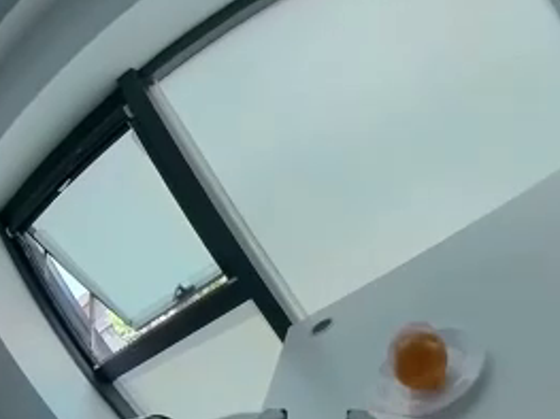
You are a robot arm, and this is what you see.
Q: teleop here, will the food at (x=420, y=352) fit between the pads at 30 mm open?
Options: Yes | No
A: No
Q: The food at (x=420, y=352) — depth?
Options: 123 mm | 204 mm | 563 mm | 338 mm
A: 338 mm
